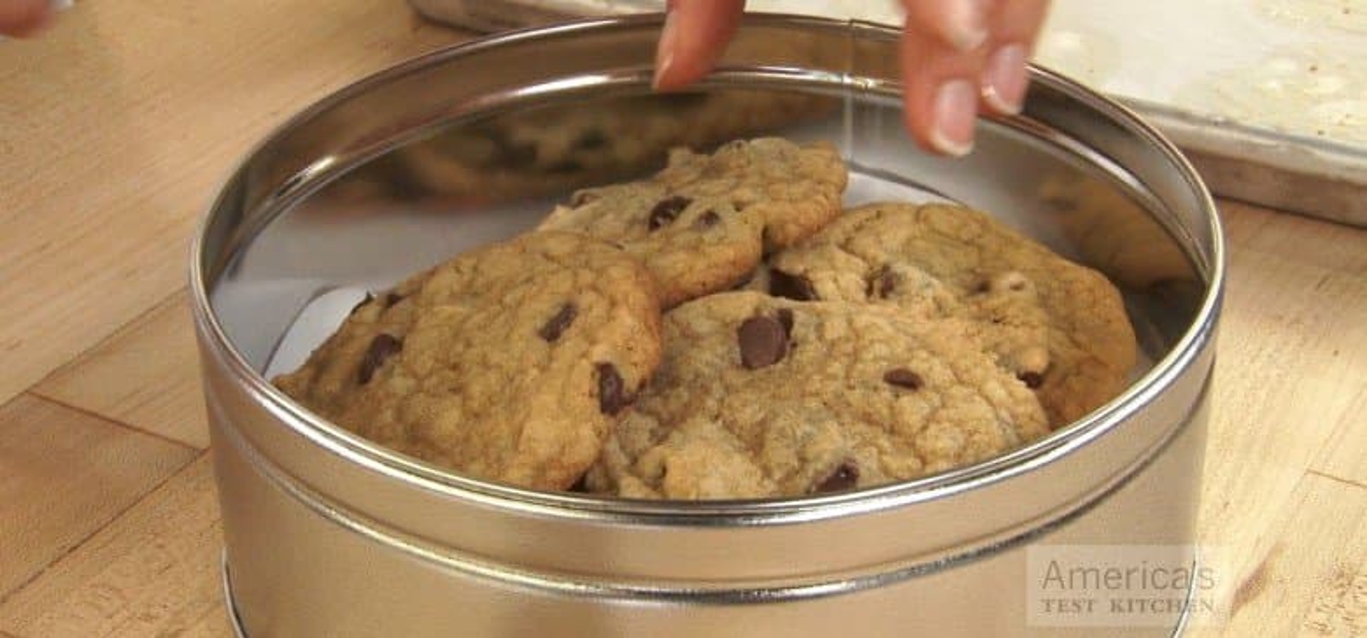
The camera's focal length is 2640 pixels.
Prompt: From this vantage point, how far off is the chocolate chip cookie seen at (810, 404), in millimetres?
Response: Roughly 550 millimetres.

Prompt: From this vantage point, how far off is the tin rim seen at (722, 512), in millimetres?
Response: That's 475 millimetres.

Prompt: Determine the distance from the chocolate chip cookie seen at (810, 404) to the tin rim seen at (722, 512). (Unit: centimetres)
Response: About 8.0 centimetres apart.

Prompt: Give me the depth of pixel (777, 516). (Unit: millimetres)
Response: Its depth is about 475 millimetres.

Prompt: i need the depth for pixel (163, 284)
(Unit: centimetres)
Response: That's 72.8 centimetres.

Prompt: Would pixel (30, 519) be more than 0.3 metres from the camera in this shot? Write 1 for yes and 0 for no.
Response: 1

